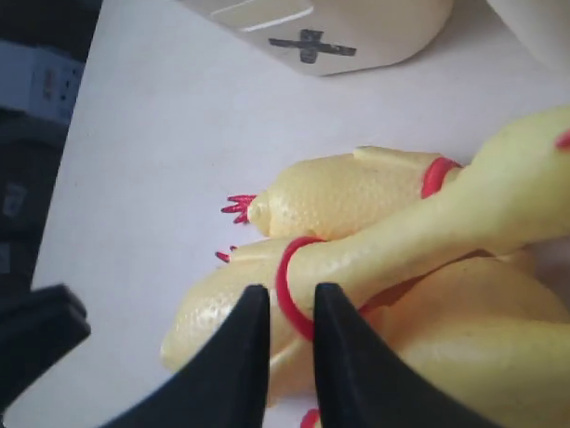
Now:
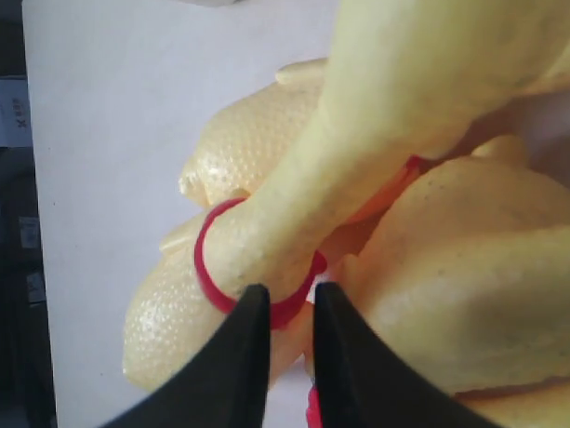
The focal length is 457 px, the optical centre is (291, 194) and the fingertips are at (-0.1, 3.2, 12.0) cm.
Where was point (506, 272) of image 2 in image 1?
[519, 345]
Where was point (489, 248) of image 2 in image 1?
[507, 326]
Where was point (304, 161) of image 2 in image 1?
[407, 229]
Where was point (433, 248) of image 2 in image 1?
[462, 316]
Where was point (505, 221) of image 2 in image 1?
[516, 310]
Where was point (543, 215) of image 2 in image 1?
[542, 313]
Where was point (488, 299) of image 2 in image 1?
[502, 361]
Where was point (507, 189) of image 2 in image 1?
[522, 288]
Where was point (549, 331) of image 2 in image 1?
[539, 394]
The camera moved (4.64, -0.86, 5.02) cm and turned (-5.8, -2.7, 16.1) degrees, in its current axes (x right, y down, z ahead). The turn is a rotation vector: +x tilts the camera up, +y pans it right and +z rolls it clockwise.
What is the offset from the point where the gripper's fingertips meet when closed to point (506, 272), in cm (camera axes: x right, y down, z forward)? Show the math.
In image 1: (519, 345)
Lens distortion: small
Without the rotation = (519, 345) rotated by (5.8, 2.7, -16.1) degrees = (568, 227)
Parallax in x = 568 - 506 = 62 px
Pixels from centre = 568 - 291 = 277 px
Depth = (focal length * move right - pixels from centre * move ahead) / parallax = (457 * 4.64 - 277 * 5.02) / 62 = (2120.48 - 1390.54) / 62 = 729.94 / 62 = 11.8 cm
Right of the camera = (x - centre x) * depth / focal length = (506 - 291) * 11.8 / 457 = 5.6 cm
Down from the camera = (y - centre y) * depth / focal length = (272 - 194) * 11.8 / 457 = 2.0 cm
Offset = (right, down, depth) - fingertips = (5.6, 2.0, 11.8) - (-0.1, 3.2, 12.0) = (5.7, -1.2, -0.2) cm
Would the fingertips close on that exact spot? no
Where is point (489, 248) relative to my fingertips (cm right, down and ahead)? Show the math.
In image 1: (507, 326)
Lens distortion: small
Without the rotation = (507, 326) rotated by (5.8, 2.7, -16.1) degrees = (552, 212)
Parallax in x = 552 - 489 = 63 px
Pixels from centre = 552 - 291 = 261 px
Depth = (focal length * move right - pixels from centre * move ahead) / parallax = (457 * 4.64 - 261 * 5.02) / 63 = (2120.48 - 1310.22) / 63 = 810.26 / 63 = 12.9 cm
Right of the camera = (x - centre x) * depth / focal length = (489 - 291) * 12.9 / 457 = 5.6 cm
Down from the camera = (y - centre y) * depth / focal length = (248 - 194) * 12.9 / 457 = 1.5 cm
Offset = (right, down, depth) - fingertips = (5.6, 1.5, 12.9) - (-0.1, 3.2, 12.0) = (5.7, -1.7, 0.9) cm
Would the fingertips close on that exact spot? no
